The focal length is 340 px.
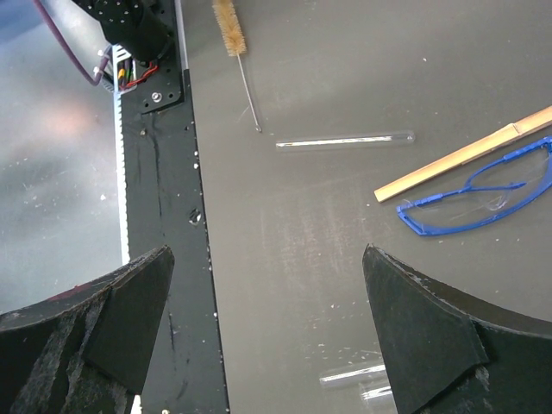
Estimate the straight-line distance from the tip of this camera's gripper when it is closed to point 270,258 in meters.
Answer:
0.235

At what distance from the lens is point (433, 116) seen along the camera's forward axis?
348 millimetres

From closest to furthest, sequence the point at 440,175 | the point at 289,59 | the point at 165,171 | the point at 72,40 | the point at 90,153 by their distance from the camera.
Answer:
1. the point at 440,175
2. the point at 289,59
3. the point at 165,171
4. the point at 90,153
5. the point at 72,40

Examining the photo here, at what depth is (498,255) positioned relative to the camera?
30.9 cm

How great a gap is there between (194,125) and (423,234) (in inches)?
12.24

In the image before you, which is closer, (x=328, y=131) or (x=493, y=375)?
(x=493, y=375)

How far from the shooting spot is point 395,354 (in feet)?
0.371

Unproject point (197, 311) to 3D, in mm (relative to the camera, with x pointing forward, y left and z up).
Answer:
(398, 92, -120)

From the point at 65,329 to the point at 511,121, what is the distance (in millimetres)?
388

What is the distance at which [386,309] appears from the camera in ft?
0.397

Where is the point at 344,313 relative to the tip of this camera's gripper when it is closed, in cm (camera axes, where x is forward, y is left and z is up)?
(19.6, -7.4, -8.6)

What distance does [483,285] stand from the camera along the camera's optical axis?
0.309 metres

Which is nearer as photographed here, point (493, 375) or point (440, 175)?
point (493, 375)

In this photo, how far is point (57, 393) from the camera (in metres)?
0.070

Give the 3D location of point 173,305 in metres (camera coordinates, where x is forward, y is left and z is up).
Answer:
(0.409, 0.124, -0.116)

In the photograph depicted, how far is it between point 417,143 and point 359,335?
8.06 inches

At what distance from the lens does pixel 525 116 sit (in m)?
0.320

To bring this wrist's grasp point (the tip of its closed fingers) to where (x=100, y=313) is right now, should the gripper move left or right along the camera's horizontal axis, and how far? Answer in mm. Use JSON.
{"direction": "left", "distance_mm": 42}

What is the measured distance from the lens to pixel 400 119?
0.359 meters

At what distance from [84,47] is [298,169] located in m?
0.435

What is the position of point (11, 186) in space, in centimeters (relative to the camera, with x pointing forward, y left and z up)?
(54.1, 42.8, 3.8)

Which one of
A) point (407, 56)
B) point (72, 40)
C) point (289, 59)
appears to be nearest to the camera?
point (407, 56)

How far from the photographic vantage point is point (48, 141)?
531mm

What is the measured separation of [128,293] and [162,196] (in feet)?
1.167

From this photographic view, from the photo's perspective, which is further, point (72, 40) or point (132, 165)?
point (72, 40)

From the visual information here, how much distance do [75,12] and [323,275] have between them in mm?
602

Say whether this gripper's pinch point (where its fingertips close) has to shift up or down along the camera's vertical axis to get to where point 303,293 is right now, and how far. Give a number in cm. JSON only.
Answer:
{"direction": "down", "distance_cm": 7.0}
